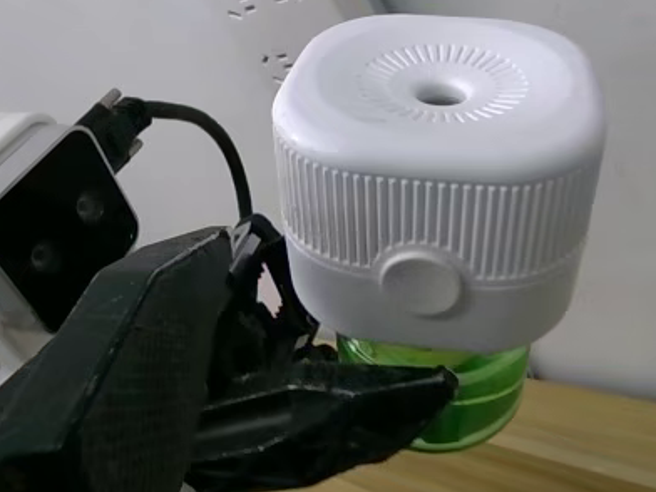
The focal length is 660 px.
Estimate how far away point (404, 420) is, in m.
0.125
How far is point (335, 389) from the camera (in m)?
0.125
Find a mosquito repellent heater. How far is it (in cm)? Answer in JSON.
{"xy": [440, 139], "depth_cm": 9.1}
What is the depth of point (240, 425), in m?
0.133
